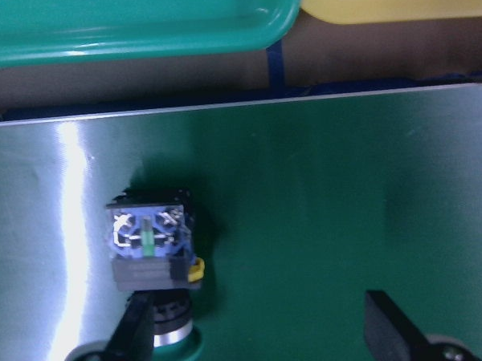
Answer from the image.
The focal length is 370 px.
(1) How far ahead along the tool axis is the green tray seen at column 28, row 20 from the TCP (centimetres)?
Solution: 7.8 cm.
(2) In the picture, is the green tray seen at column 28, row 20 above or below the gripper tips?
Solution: Above.
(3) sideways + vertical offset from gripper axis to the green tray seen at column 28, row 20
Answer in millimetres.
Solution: Left 132 mm and up 139 mm.
